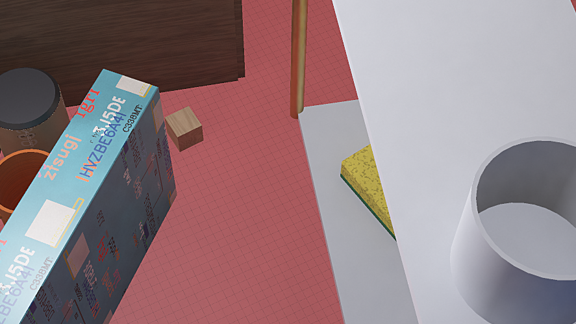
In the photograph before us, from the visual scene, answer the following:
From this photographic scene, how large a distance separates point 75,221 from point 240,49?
33.9 cm

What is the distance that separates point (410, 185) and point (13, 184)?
449 mm

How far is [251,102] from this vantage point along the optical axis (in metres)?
1.068

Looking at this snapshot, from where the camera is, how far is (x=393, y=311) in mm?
929

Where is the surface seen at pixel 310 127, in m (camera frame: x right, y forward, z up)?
(0.024, 1.040, 0.037)

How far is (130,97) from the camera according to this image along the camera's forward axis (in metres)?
0.839

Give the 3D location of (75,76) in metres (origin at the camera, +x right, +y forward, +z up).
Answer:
(-0.223, 1.022, 0.089)

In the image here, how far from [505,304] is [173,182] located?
488 mm

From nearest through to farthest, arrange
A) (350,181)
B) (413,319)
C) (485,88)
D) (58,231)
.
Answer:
(485,88)
(58,231)
(413,319)
(350,181)

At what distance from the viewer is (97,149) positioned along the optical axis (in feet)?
2.662

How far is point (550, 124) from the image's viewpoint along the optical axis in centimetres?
66.4

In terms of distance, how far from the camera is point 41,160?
0.911 metres

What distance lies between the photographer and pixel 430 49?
69.8 centimetres

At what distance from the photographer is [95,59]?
1005 millimetres

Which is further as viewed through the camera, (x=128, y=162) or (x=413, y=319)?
(x=413, y=319)

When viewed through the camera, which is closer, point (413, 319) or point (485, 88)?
point (485, 88)

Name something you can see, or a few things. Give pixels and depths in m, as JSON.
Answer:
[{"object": "can", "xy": [29, 111], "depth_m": 0.926}, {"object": "block", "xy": [184, 128], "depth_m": 1.015}]

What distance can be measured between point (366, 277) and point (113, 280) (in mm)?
242
